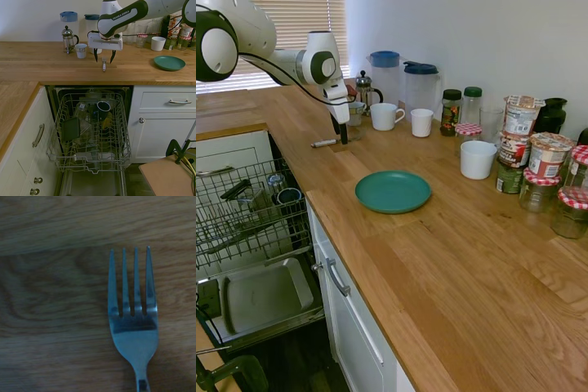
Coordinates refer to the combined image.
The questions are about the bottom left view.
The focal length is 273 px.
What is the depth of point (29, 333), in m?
0.163
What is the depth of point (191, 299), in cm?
16.2
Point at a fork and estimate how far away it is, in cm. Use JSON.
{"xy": [133, 319], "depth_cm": 15.7}
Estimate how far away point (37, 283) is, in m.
0.169
